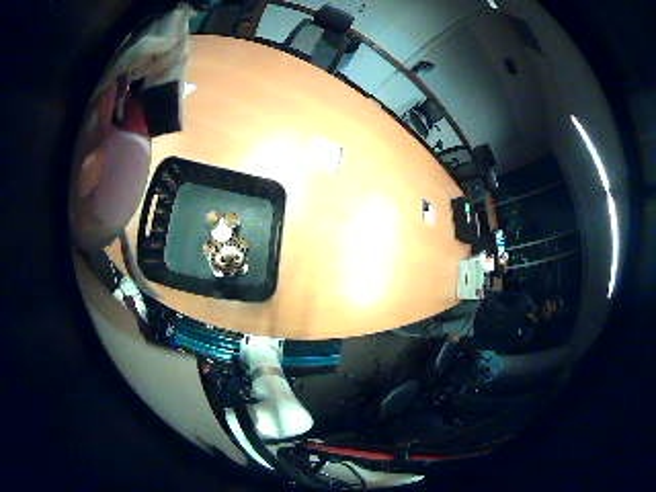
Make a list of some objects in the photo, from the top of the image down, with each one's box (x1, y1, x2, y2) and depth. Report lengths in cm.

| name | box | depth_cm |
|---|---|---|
| black office chair | [408, 98, 445, 139] | 225.8 |
| black box | [451, 197, 482, 244] | 111.3 |
| plush tiger toy | [203, 211, 250, 277] | 30.1 |

